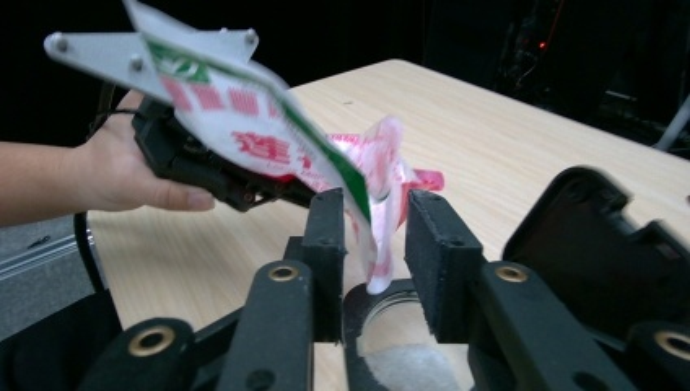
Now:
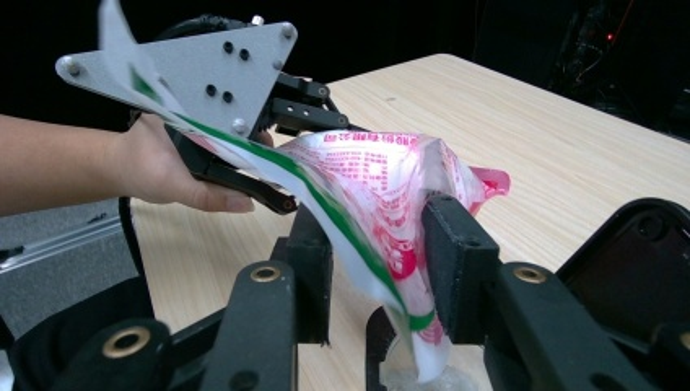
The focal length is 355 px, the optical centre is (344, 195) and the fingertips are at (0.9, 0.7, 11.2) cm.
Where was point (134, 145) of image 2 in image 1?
[94, 150]
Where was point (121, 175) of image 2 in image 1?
[77, 181]
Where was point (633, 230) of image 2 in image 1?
[566, 195]
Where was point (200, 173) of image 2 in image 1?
[164, 167]
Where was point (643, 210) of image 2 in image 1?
[573, 178]
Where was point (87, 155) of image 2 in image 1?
[40, 166]
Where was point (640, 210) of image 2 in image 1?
[571, 178]
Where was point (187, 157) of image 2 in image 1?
[152, 154]
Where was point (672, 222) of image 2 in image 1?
[596, 184]
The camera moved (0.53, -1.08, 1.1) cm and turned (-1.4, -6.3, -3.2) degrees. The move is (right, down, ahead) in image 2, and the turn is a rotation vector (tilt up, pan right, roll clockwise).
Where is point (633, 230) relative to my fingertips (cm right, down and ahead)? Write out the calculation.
Same point in image 1: (566, 195)
Lens distortion: small
Without the rotation = (566, 195) rotated by (1.4, 6.3, 3.2) degrees = (624, 201)
Shift in y = 201 − 230 = -29 px
Pixels from centre = 201 − 195 = 6 px
Depth = (focal length × move down − pixels from centre × move ahead) ÷ shift = (355 × (-1.08) − 6 × 1.1) ÷ (-29) = (-383.4 − 6.6) ÷ (-29) = -390 ÷ (-29) = 13.4 cm
Right of the camera ≈ 11.1 cm
Down from the camera ≈ 1.4 cm
From the fingertips = (right, down, depth) − fingertips = (11.1, 1.4, 13.4) − (0.9, 0.7, 11.2) = (10.2, 0.7, 2.2) cm
If I closed now, would that point be between the fingertips? no
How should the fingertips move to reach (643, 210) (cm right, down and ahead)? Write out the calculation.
Same point in image 1: (573, 178)
Lens distortion: small
Without the rotation = (573, 178) rotated by (1.4, 6.3, 3.2) degrees = (634, 183)
Shift in y = 183 − 210 = -27 px
Pixels from centre = 183 − 195 = -12 px
Depth = (focal length × move down − pixels from centre × move ahead) ÷ shift = (355 × (-1.08) − (-12) × 1.1) ÷ (-27) = (-383.4 − (-13.2)) ÷ (-27) = -370.2 ÷ (-27) = 13.7 cm
Right of the camera ≈ 11.7 cm
Down from the camera ≈ 0.6 cm
From the fingertips = (right, down, depth) − fingertips = (11.7, 0.6, 13.7) − (0.9, 0.7, 11.2) = (10.8, -0.1, 2.5) cm
If I closed now, would that point be between the fingertips? no
